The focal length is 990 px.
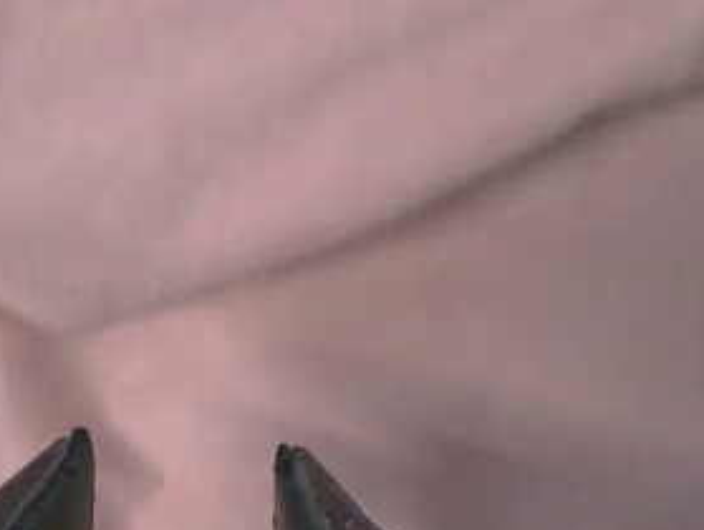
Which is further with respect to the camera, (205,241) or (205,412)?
(205,412)

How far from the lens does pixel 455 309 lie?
0.185m

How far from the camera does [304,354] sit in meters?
0.191

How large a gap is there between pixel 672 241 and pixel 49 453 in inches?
4.32

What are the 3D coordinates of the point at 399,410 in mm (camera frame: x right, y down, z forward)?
(9, 28, 189)

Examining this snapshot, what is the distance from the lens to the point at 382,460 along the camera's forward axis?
19.1 cm

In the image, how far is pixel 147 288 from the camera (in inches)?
6.89

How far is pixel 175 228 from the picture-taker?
0.559 ft

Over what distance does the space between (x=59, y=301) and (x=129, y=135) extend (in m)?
0.038

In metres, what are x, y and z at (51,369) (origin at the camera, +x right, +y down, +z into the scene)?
(-0.062, 0.022, 0.198)

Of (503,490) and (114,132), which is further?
(503,490)

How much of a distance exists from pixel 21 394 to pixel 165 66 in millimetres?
78

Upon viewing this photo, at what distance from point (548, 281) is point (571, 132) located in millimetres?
26

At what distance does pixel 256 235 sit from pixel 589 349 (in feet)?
0.205

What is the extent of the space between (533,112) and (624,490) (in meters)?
0.070

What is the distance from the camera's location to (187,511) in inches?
7.83

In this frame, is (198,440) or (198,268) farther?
(198,440)

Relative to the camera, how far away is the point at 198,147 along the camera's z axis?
0.168 meters

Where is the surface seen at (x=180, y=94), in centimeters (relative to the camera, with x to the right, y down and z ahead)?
(-2.9, -2.9, 16.7)

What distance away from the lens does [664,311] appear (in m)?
0.178

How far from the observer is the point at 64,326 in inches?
7.59
